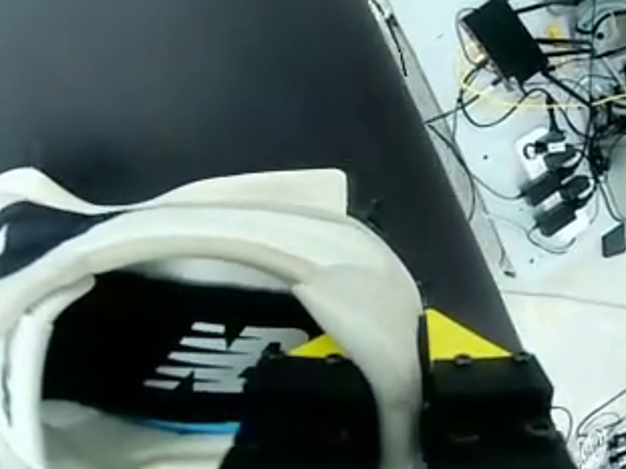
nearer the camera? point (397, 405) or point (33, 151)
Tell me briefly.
Point (397, 405), by the look of it.
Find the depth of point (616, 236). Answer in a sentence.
That's 96.1 cm.
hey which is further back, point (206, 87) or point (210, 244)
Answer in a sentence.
Point (206, 87) lies farther out.
